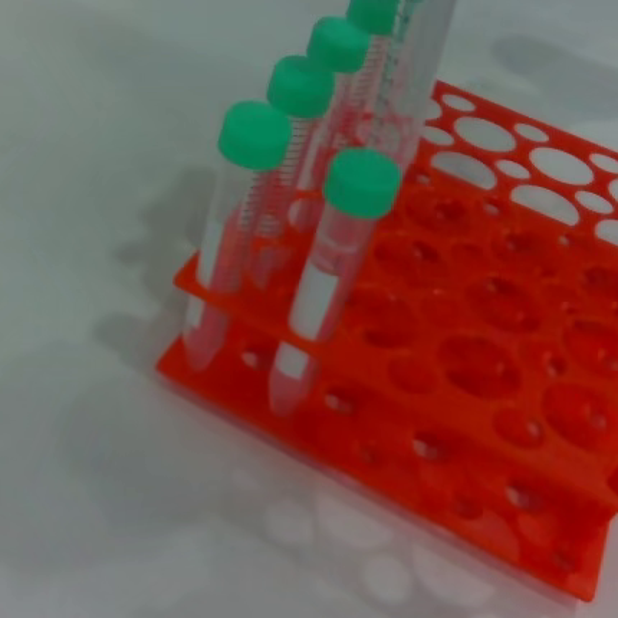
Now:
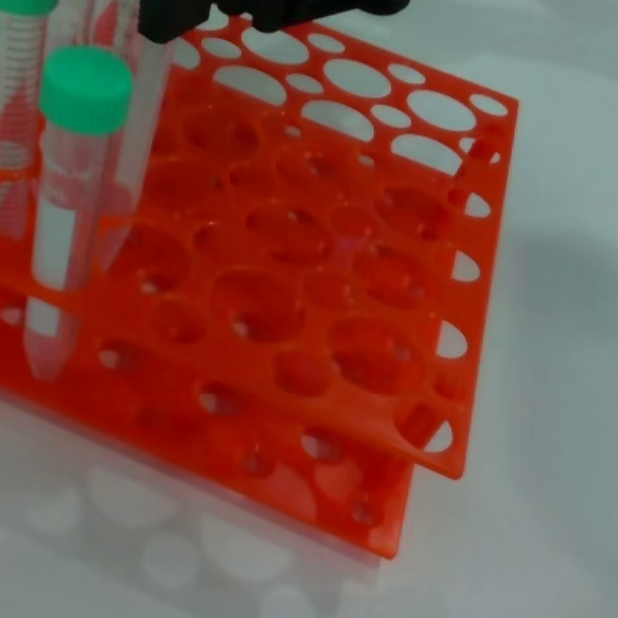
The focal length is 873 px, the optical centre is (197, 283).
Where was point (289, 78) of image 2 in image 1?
[498, 164]
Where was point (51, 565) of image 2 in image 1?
[289, 571]
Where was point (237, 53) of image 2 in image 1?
[451, 141]
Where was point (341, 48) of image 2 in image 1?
[545, 137]
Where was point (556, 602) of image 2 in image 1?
out of view
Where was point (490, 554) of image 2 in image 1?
out of view
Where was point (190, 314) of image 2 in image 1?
[419, 368]
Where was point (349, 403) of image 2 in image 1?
[562, 457]
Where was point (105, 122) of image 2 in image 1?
[376, 209]
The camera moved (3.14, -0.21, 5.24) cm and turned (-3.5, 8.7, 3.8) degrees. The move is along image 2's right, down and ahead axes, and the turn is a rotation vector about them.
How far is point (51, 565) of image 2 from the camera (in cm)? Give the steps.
In image 1: (289, 571)
Lens distortion: small
With the camera's turn undone = (289, 571) rotated by (3.5, -8.7, -3.8) degrees = (172, 509)
Disparity in x = 172 − 51 = 121 px
Pixels from centre = 172 − 197 = -25 px
Depth = (focal length × move right − pixels from centre × move ahead) / disparity = (873 × 3.14 − (-25) × 5.24) / 121 = (2741.22 − (-131)) / 121 = 2872.22 / 121 = 23.7 cm
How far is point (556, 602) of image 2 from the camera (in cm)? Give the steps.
In image 1: out of view, so can't triangulate
Depth ≈ 27.3 cm
